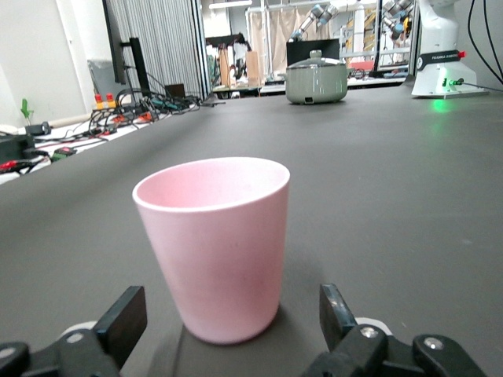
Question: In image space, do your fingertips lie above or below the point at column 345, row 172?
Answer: Below

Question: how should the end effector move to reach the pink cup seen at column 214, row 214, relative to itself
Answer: Left by 5 mm, up by 57 mm and back by 41 mm

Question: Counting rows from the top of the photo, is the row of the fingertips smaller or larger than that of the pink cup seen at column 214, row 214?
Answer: Larger

